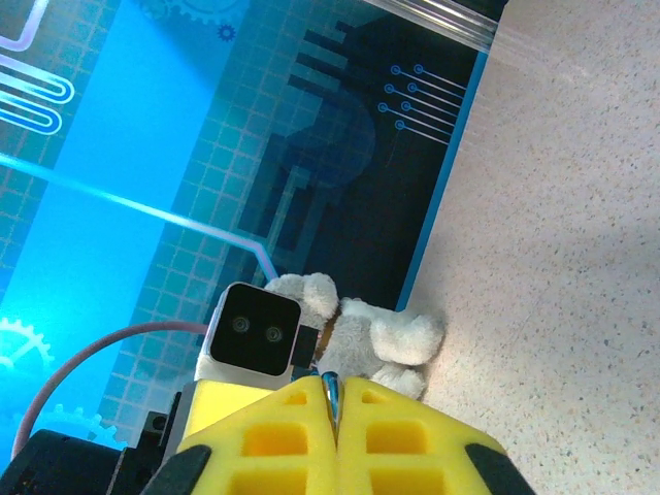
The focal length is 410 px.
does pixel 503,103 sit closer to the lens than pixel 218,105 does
yes
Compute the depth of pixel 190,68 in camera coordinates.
67.5 centimetres
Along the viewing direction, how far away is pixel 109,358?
63.9 centimetres
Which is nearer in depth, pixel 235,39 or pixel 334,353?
pixel 334,353
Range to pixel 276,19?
69.9 centimetres
